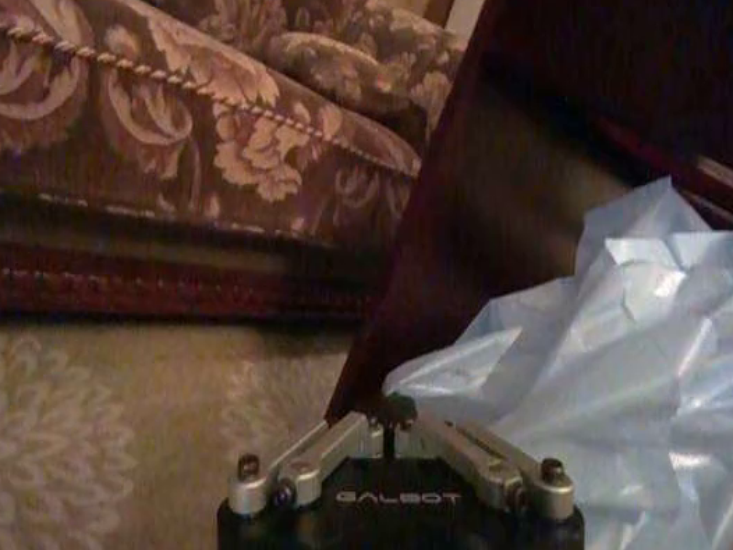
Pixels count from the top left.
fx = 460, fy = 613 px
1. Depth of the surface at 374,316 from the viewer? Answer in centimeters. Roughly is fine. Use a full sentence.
The image puts the surface at 374,316 at a depth of 71 cm.
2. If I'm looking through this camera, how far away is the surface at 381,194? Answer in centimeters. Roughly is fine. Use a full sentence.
The camera sees the surface at 381,194 at a depth of 106 cm.
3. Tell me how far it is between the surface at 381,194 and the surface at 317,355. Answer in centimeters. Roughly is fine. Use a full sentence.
The actual distance between the surface at 381,194 and the surface at 317,355 is close to 36 cm.
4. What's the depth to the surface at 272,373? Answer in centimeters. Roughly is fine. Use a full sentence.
The distance between the lens and the surface at 272,373 is 105 cm.
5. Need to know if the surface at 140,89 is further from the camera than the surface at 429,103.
Nope
